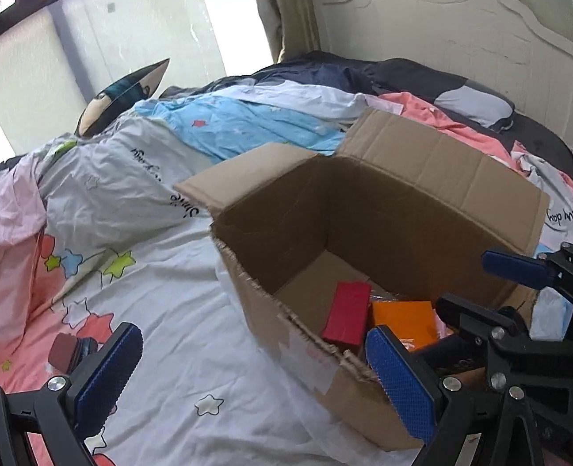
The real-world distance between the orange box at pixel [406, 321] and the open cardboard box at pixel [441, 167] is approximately 0.158 m.
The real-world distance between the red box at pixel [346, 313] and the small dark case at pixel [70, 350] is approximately 0.366 m.
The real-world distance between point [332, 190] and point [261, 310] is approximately 0.180 m.
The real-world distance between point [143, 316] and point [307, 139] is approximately 0.506 m.
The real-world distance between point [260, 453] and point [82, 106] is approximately 1.371 m.
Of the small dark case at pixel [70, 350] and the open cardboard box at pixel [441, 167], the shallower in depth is the open cardboard box.
